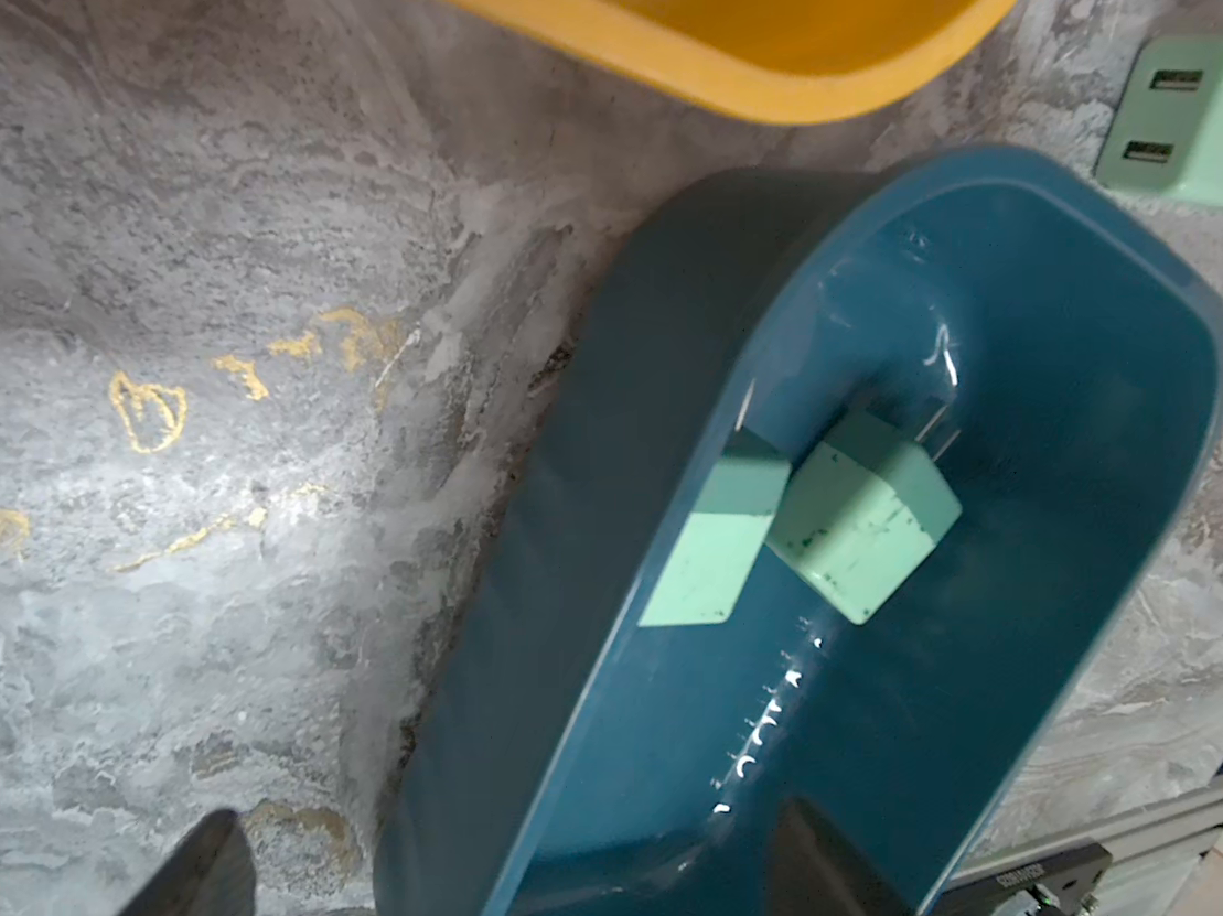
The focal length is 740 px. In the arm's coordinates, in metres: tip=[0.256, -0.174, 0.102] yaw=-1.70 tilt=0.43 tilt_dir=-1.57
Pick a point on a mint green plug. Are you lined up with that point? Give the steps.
Mint green plug: pixel (870, 509)
Going straight down, the gripper lands at: (353, 495)
Gap right in the picture ≈ 0.129 m
Gap up in the picture ≈ -0.018 m
Picture right, in the arm's axes = (cos(yaw), sin(yaw)) = (cos(-1.70), sin(-1.70)) = (-0.129, -0.992)
Picture up, in the arm's axes = (-sin(yaw), cos(yaw)) = (0.992, -0.129)
Move = gap right × picture right + gap up × picture up = 0.129 × (-0.129, -0.992) + (-0.018) × (0.992, -0.129) = (-0.034, -0.126) m
Goal = tip + move = (0.256, -0.174) + (-0.034, -0.126) = (0.222, -0.300) m
Distance to move = √((-0.034)² + (-0.126)²) = 0.131 m
Lined up (within 0.02 m)? 0.131 ≥ 0.02, so no
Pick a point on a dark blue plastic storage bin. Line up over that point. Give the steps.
Dark blue plastic storage bin: pixel (958, 283)
Going straight down, the gripper lands at: (353, 495)
Gap right in the picture ≈ 0.161 m
Gap up in the picture ≈ 0.033 m
Picture right, in the arm's axes = (cos(yaw), sin(yaw)) = (cos(-1.70), sin(-1.70)) = (-0.129, -0.992)
Picture up, in the arm's axes = (-sin(yaw), cos(yaw)) = (0.992, -0.129)
Move = gap right × picture right + gap up × picture up = 0.161 × (-0.129, -0.992) + 0.033 × (0.992, -0.129) = (0.012, -0.164) m
Goal = tip + move = (0.256, -0.174) + (0.012, -0.164) = (0.268, -0.338) m
Distance to move = √(0.012² + (-0.164)²) = 0.164 m
Lined up before moving (within 0.02 m)? 0.164 ≥ 0.02, so no
